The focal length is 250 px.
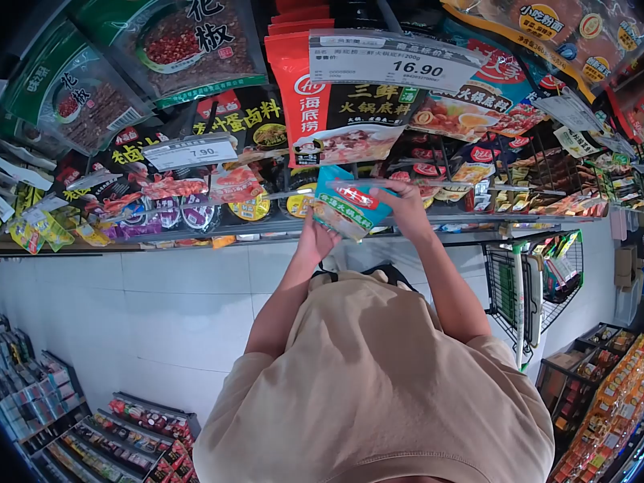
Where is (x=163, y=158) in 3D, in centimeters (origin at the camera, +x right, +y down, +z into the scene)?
(-16.2, -8.4, 20.4)

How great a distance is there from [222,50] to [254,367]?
15.58 inches

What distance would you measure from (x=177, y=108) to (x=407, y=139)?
458 mm

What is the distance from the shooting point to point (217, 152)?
0.698 feet

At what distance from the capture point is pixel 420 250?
435 millimetres

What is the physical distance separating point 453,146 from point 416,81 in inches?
17.22

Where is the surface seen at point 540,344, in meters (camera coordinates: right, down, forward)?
(2.201, 1.057, 1.600)

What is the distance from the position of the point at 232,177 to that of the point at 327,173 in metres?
0.280

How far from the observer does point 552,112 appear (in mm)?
119

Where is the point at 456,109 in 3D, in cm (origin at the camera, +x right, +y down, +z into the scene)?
(19.5, -19.6, 28.7)

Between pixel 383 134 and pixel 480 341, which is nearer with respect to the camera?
pixel 383 134

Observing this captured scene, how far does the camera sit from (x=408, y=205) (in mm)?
422

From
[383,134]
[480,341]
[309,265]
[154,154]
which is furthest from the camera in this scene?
[309,265]

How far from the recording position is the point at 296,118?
22.7 cm

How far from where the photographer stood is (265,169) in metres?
0.750

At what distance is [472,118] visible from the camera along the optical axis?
0.982 feet

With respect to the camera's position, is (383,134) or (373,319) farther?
(373,319)

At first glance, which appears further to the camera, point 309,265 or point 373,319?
point 309,265

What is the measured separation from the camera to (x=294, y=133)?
0.832 ft

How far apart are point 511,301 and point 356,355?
1.027 metres

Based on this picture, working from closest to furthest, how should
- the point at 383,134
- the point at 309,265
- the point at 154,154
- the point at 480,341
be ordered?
the point at 154,154 < the point at 383,134 < the point at 480,341 < the point at 309,265

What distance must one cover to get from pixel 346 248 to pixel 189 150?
133.9cm

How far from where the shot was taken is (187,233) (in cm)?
89.4
